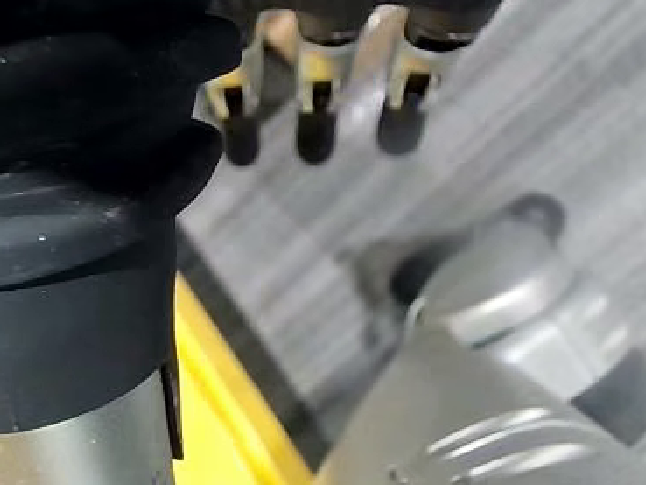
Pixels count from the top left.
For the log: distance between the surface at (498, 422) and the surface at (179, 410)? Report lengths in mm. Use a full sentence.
Measured in 3D, the distance from the surface at (498, 422) to the surface at (179, 410) is 123 millimetres.
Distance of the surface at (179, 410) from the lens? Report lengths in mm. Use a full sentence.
The picture puts the surface at (179, 410) at a depth of 86 millimetres.
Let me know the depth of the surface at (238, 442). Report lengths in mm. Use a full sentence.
Seen from the camera, the surface at (238, 442) lies at a depth of 487 millimetres.
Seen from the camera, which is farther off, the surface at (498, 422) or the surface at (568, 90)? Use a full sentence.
Of the surface at (498, 422) and the surface at (568, 90), the one with the larger depth is the surface at (568, 90).
